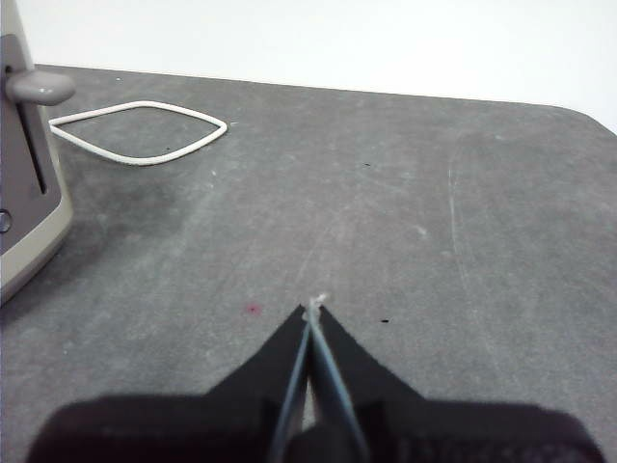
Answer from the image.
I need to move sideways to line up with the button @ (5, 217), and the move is 18 centimeters to the left.
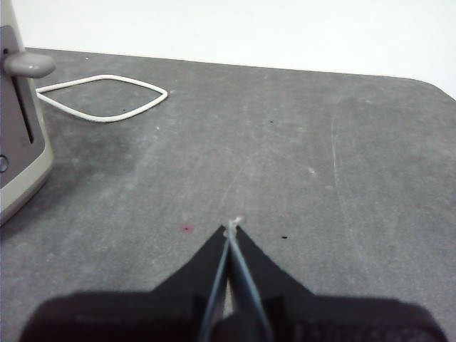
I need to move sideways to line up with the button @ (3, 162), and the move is 18 centimeters to the left.
